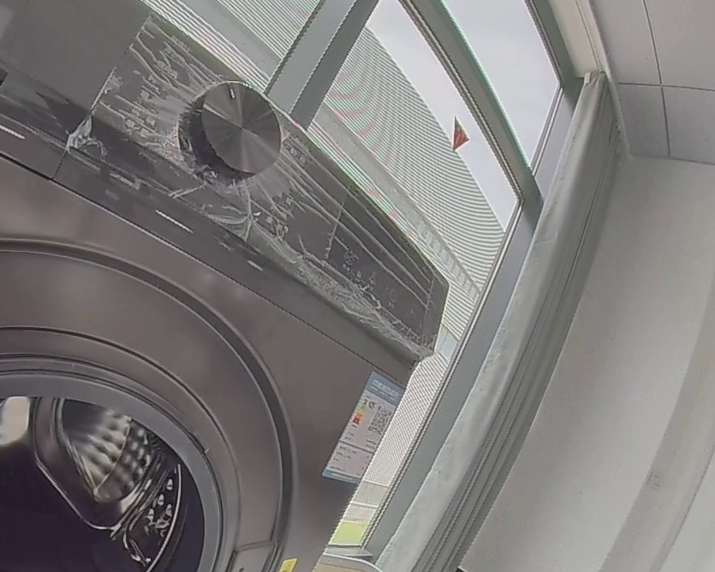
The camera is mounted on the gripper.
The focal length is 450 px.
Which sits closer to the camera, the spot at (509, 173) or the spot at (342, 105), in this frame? the spot at (342, 105)
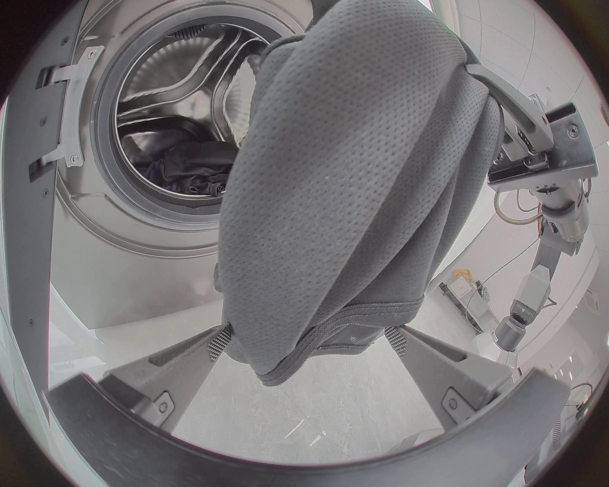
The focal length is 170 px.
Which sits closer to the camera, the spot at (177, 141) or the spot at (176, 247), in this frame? the spot at (176, 247)
